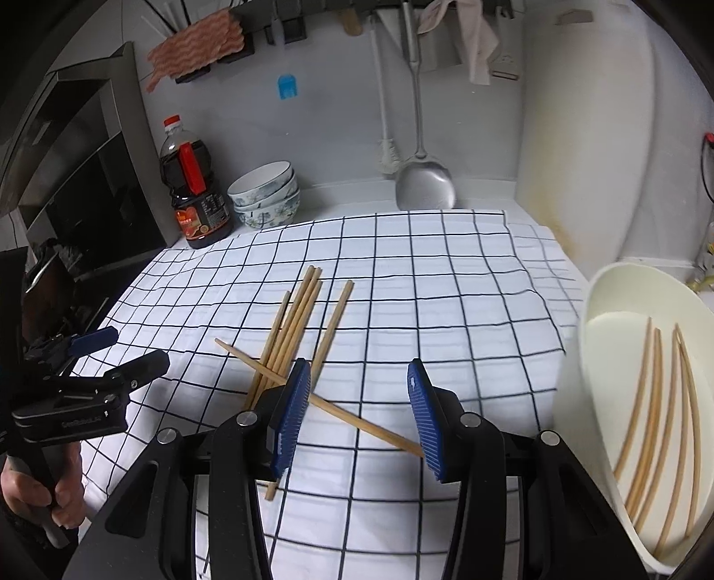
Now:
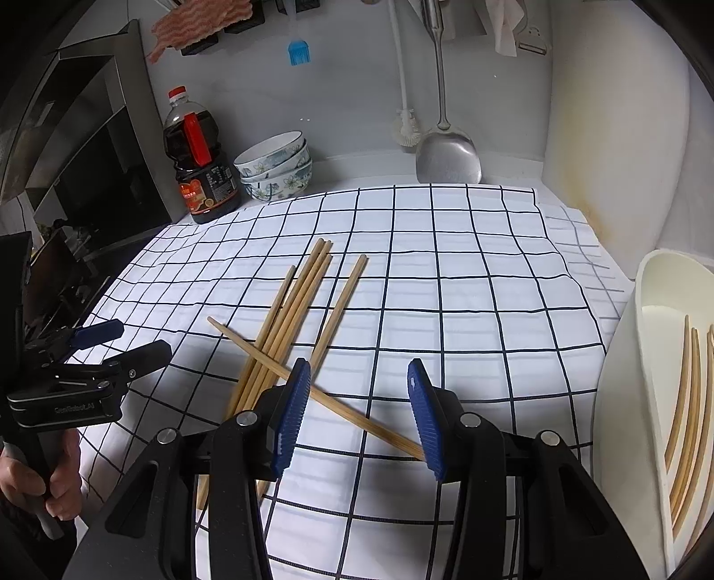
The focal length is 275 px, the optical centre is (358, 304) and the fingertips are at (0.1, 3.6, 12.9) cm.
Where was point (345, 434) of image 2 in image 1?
[342, 432]
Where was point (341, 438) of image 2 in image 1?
[338, 436]
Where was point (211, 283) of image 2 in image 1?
[213, 307]
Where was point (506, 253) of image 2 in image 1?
[476, 273]
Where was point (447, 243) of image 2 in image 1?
[423, 267]
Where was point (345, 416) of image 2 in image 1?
[341, 417]
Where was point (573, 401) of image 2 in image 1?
[535, 399]
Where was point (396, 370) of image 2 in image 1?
[382, 379]
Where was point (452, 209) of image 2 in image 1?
[428, 234]
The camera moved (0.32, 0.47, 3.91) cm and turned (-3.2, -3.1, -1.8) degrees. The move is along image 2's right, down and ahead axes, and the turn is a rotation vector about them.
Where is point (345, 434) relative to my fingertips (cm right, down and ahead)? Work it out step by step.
In image 1: (342, 432)
Lens distortion: too large to triangulate
Depth ≈ 15.7 cm
Right of the camera ≈ -0.8 cm
Down from the camera ≈ 8.1 cm
From the fingertips = (right, down, depth) - fingertips = (-0.8, 8.1, 15.7) - (0.1, 3.6, 12.9) = (-0.9, 4.5, 2.8) cm
Between the fingers? no
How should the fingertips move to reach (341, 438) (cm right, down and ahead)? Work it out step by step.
In image 1: (338, 436)
Lens distortion: small
Corrected for the turn = (338, 436) rotated by (3.2, 3.1, 1.8) degrees = (349, 417)
Disparity in y = 417 - 438 = -21 px
Pixels from centre = 417 - 304 = 113 px
Depth = (focal length · move down - pixels from centre · move ahead) / disparity = (275 · 0.47 - 113 · 3.91) / (-21) = (129.25 - 441.83) / (-21) = -312.58 / (-21) = 14.9 cm
Right of the camera ≈ -1.0 cm
Down from the camera ≈ 8.0 cm
From the fingertips = (right, down, depth) - fingertips = (-1.0, 8.0, 14.9) - (0.1, 3.6, 12.9) = (-1.1, 4.4, 2.0) cm
Between the fingers? no
